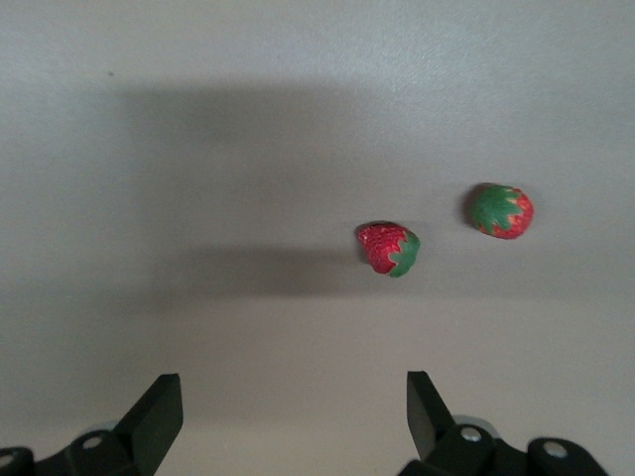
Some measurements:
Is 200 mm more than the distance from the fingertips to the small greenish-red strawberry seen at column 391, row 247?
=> Yes
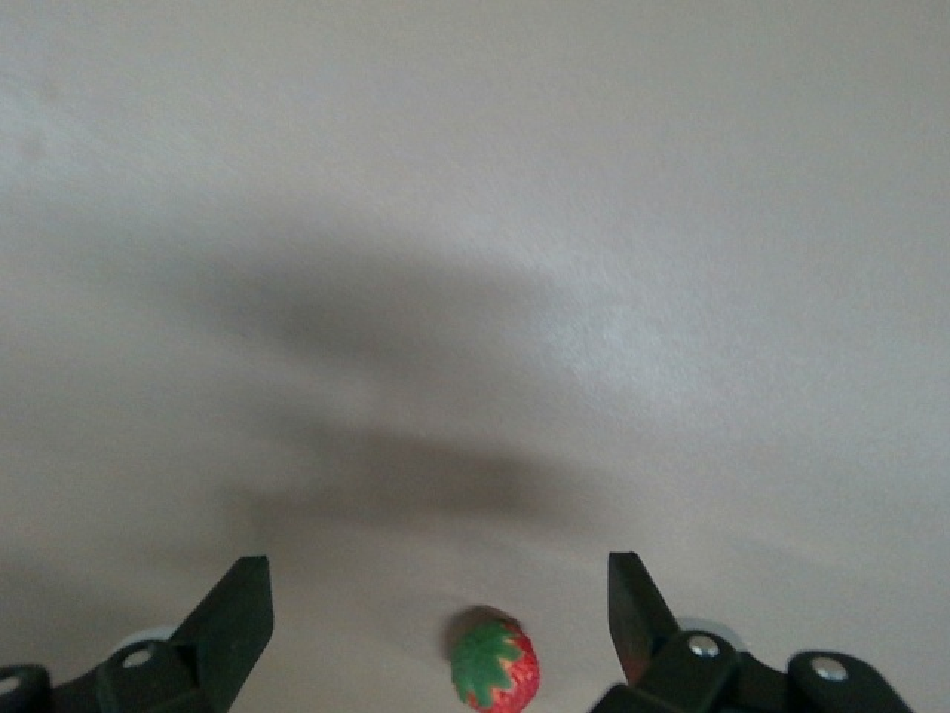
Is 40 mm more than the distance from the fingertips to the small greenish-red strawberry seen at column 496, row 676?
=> No
